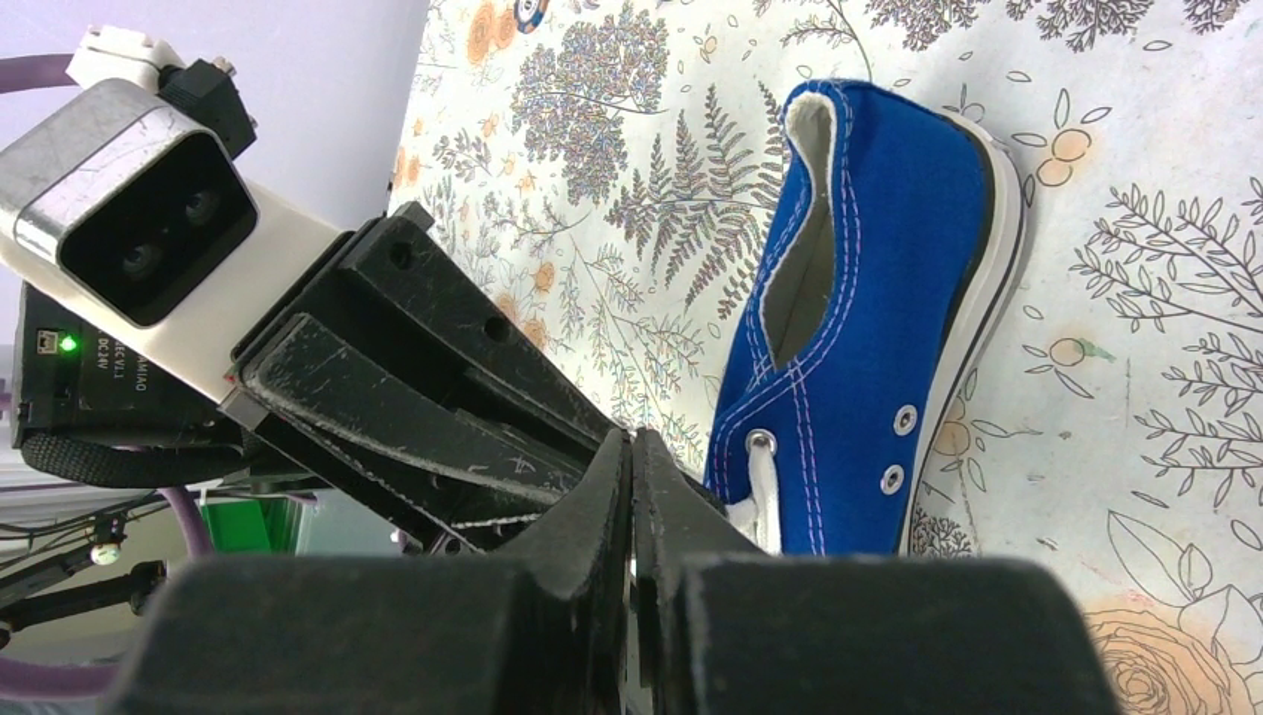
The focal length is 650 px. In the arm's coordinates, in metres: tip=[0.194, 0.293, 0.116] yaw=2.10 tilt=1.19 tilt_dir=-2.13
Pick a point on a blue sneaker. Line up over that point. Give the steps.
Blue sneaker: at (888, 268)
Spot straight below the gripper: (767, 439)
Offset right in the picture ~ 0.035 m
Offset up in the picture ~ 0.043 m
Picture right, in the arm's axes = (cos(yaw), sin(yaw)) = (cos(2.10), sin(2.10)) = (-0.505, 0.863)
Picture up, in the arm's axes = (-sin(yaw), cos(yaw)) = (-0.863, -0.505)
Move = offset right * picture right + offset up * picture up = 0.035 * (-0.505, 0.863) + 0.043 * (-0.863, -0.505) = (-0.055, 0.008) m
New position = tip + move = (0.194, 0.293) + (-0.055, 0.008) = (0.139, 0.301) m
Distance to move = sqrt((-0.055)**2 + 0.008**2) = 0.056 m
Already lined up (within 0.02 m)? 0.056 >= 0.02, so no
